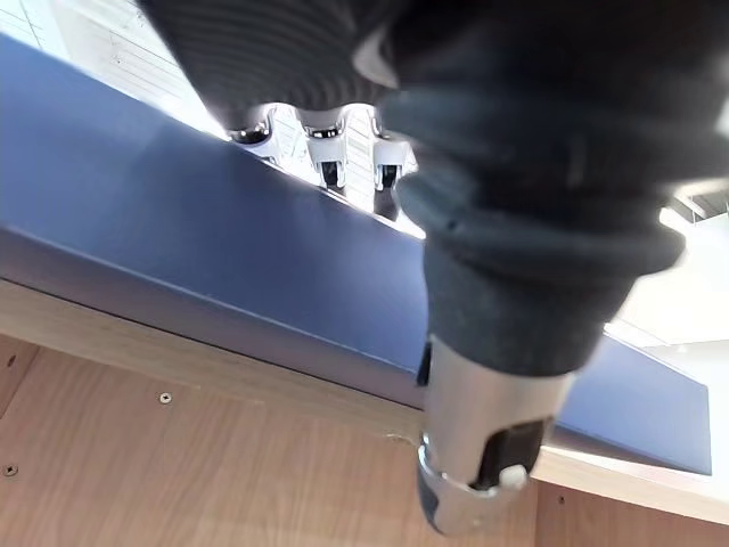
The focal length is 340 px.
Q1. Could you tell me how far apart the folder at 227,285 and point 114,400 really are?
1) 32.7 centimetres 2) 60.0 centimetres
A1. 1

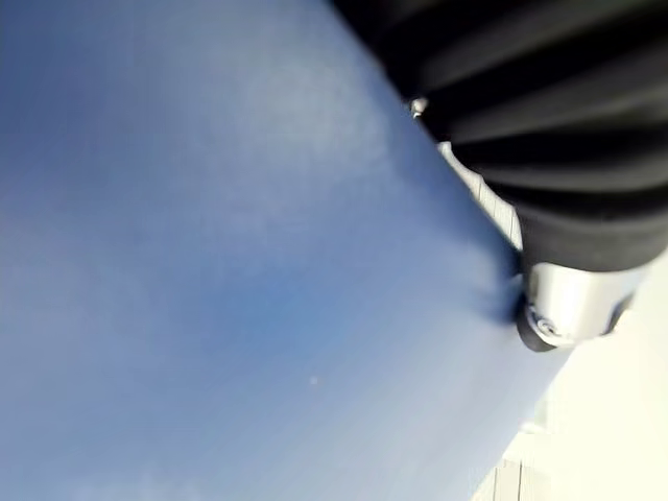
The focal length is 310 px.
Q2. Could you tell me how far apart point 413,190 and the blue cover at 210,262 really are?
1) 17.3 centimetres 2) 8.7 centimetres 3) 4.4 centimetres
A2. 3

